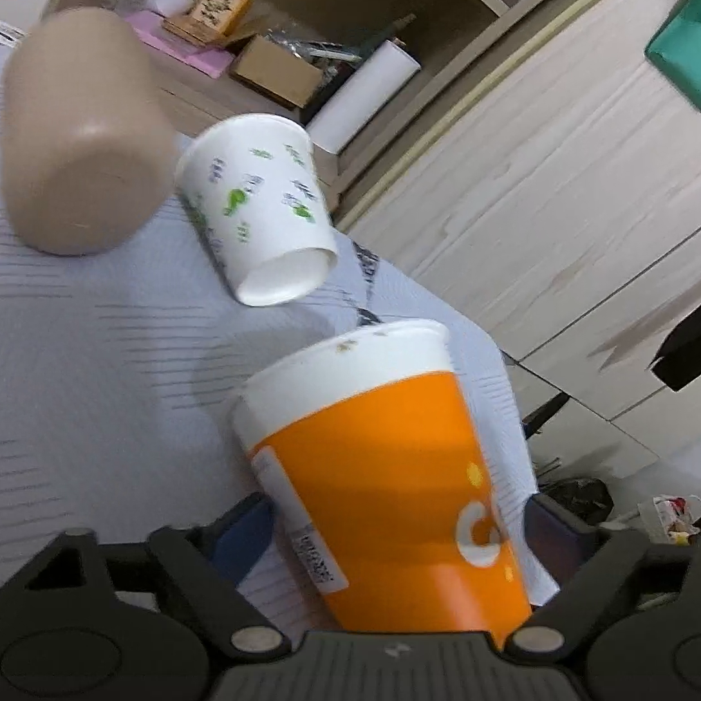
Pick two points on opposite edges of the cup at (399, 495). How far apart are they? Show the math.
Actual size ≈ 6.6 cm
Edges: (285, 530), (488, 468)
Size in the image = sqrt((488 - 285)^2 + (530 - 468)^2) = 212 px
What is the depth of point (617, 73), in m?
0.417
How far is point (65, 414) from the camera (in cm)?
13.5
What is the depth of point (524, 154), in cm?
50.6
